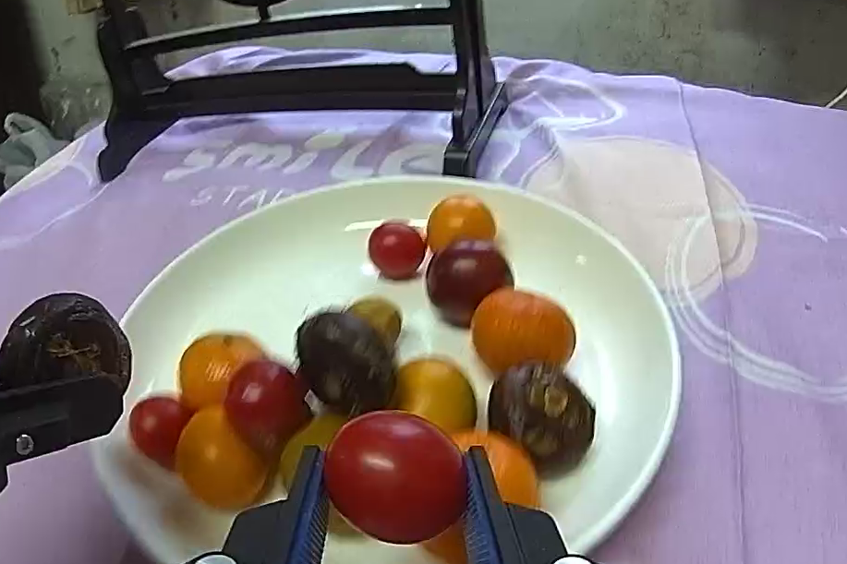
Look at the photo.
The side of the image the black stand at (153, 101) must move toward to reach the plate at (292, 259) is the right.
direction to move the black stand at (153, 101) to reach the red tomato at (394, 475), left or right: right
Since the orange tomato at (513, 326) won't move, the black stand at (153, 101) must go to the right in the image to meet it.
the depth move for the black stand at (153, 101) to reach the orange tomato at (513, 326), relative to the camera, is closer
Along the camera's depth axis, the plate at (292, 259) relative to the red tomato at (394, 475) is farther.
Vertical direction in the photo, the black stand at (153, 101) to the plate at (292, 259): down.
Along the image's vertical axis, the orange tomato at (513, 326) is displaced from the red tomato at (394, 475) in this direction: up.
